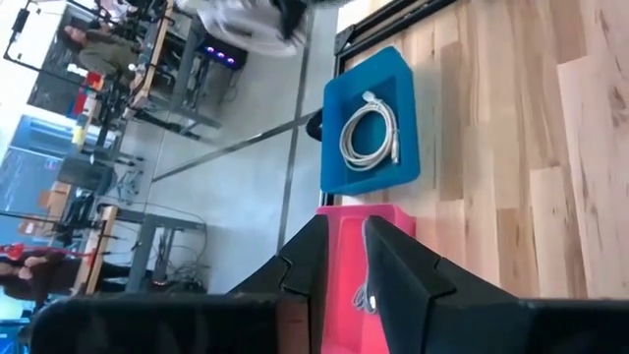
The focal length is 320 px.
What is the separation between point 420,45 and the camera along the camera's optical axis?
0.624m

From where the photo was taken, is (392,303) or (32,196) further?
(32,196)

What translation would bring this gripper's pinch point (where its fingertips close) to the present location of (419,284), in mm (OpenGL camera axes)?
(10, -1, 48)

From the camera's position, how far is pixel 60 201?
3438 mm

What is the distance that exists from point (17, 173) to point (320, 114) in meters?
4.144

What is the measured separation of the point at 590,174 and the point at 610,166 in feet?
0.065

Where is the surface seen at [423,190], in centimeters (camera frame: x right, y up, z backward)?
(17.9, -1.8, -53.4)

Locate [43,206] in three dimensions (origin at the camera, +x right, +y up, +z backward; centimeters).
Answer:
(-294.5, -29.3, -339.4)

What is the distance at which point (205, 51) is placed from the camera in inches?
132.08

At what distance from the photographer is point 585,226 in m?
0.364

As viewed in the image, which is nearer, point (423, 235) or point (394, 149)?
point (423, 235)

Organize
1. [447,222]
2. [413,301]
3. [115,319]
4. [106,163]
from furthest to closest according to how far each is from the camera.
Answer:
[106,163] > [447,222] > [413,301] > [115,319]

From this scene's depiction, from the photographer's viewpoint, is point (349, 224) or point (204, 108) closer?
point (349, 224)

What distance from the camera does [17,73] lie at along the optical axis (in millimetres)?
3317

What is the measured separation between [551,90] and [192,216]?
3.509m

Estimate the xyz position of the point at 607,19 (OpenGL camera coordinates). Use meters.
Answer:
(0.372, 0.205, -0.404)

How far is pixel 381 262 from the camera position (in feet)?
0.265

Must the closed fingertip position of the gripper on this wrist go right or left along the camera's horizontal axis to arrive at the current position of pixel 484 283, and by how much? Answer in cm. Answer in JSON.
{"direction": "right", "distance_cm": 2.4}

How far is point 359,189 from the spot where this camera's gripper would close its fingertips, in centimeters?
48.6

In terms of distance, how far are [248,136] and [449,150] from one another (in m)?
2.689

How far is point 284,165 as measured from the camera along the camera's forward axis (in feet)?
8.097

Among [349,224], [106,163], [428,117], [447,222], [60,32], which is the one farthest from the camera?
[106,163]

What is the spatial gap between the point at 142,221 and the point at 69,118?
5.920 feet

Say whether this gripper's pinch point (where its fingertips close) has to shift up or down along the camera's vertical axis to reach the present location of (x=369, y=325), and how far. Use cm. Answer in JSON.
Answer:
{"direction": "down", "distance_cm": 22.9}

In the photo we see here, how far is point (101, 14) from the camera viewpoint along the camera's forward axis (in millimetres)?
3345

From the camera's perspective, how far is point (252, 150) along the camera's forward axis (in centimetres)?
290.9

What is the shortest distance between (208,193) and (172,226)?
483mm
